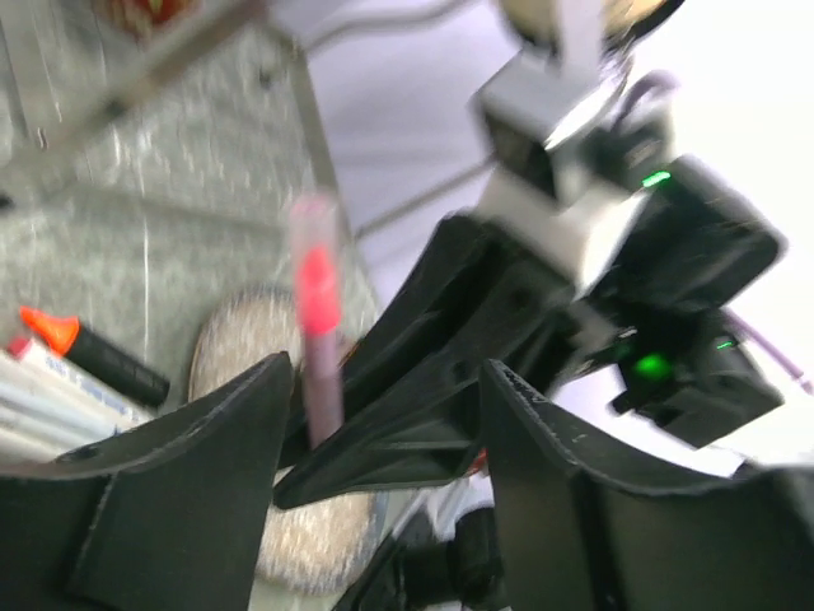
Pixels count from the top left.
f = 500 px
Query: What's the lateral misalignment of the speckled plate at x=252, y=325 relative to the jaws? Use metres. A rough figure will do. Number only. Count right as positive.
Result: -0.14
